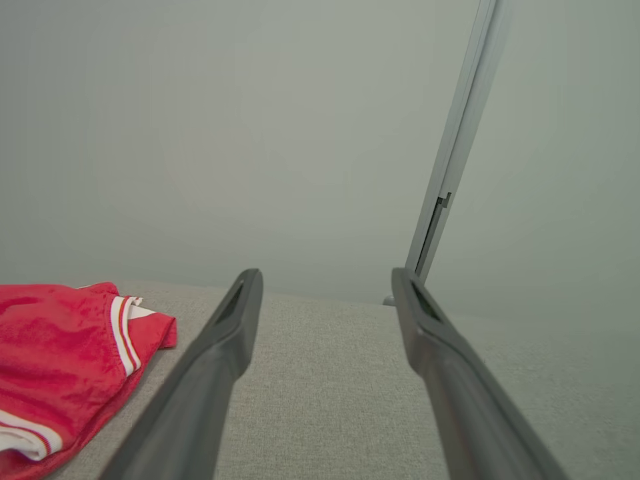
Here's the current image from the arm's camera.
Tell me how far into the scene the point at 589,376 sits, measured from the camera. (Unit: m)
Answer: 0.379 m
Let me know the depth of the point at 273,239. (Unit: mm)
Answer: 719 mm
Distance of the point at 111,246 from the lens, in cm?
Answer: 70.3 cm
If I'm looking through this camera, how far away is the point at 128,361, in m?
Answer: 0.266 m
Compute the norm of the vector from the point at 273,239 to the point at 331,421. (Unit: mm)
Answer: 488 mm
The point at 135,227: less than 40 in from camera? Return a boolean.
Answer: True
